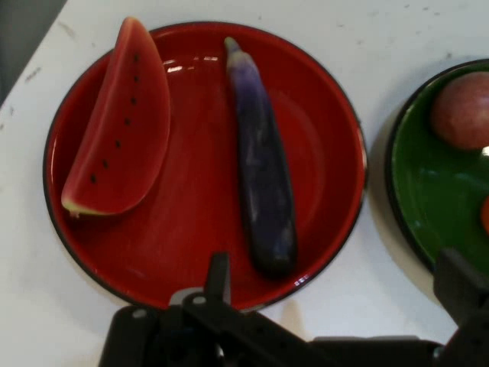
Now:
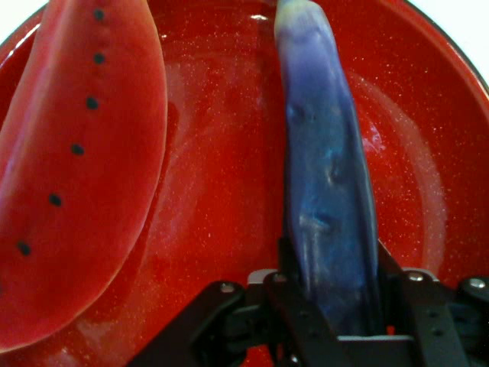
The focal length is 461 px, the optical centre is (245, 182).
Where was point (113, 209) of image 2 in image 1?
[142, 158]
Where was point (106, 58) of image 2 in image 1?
[139, 79]
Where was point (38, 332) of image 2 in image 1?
[108, 209]
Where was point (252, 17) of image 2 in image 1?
[217, 61]
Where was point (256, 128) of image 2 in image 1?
[221, 122]
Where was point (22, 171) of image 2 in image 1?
[103, 127]
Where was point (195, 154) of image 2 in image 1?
[186, 137]
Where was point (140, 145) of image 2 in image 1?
[156, 127]
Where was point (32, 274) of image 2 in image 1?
[106, 178]
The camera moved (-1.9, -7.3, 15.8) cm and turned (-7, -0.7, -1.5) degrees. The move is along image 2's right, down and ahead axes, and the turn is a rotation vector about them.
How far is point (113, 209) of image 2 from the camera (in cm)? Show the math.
In image 1: (142, 158)
Lens distortion: small
With the camera's turn undone = (142, 158) rotated by (7, 0.7, 1.5) degrees = (148, 98)
Disparity in y = 98 - 209 = -111 px
Pixels from centre = 98 - 182 = -84 px
Depth = (focal length * move down - pixels from centre * move ahead) / disparity = (461 * (-7.3) - (-84) * 15.8) / (-111) = (-3365.3 - (-1327.2)) / (-111) = -2038.1 / (-111) = 18.4 cm
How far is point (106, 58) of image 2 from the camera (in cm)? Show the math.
In image 1: (139, 79)
Lens distortion: small
With the camera's turn undone = (139, 79) rotated by (7, 0.7, 1.5) degrees = (145, 15)
Disparity in y = 15 - 58 = -43 px
Pixels from centre = 15 - 182 = -167 px
Depth = (focal length * move down - pixels from centre * move ahead) / disparity = (461 * (-7.3) - (-167) * 15.8) / (-43) = (-3365.3 - (-2638.6)) / (-43) = -726.7 / (-43) = 16.9 cm
